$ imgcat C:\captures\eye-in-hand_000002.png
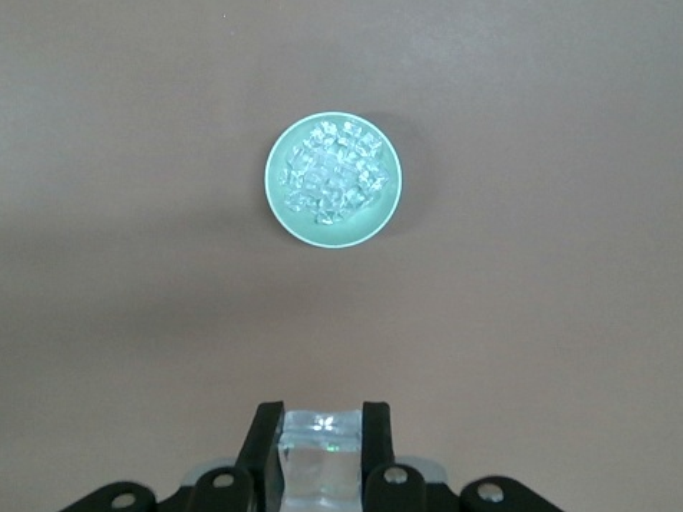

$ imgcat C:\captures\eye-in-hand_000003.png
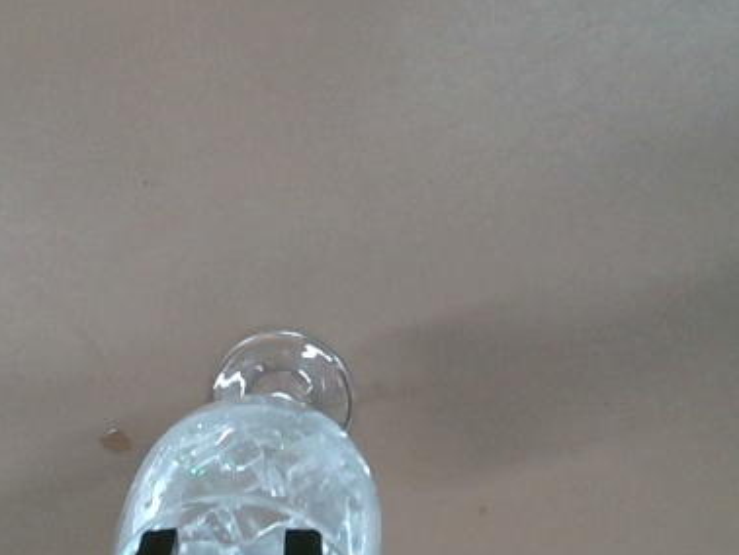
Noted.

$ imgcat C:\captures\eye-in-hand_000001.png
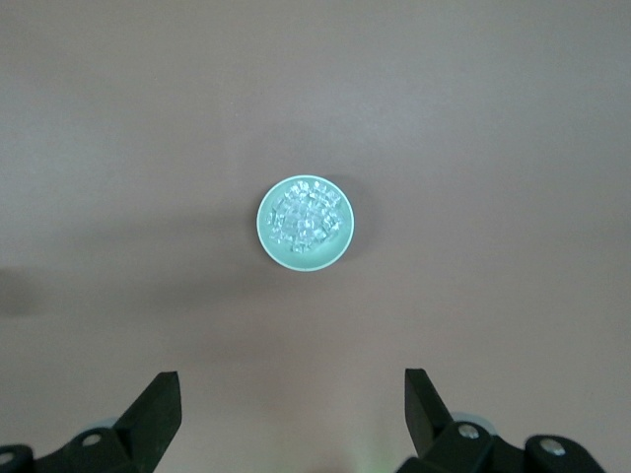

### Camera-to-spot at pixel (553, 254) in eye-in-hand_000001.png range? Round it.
The depth is 0.59 meters.

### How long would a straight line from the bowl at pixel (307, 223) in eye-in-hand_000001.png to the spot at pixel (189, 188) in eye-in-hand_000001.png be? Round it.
approx 0.18 meters

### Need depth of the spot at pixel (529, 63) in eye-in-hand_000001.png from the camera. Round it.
Looks like 0.54 meters.

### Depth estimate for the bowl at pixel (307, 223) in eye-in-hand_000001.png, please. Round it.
The bowl at pixel (307, 223) in eye-in-hand_000001.png sits about 0.56 meters away.

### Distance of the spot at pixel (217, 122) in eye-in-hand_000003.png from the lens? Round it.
Approximately 0.35 meters.

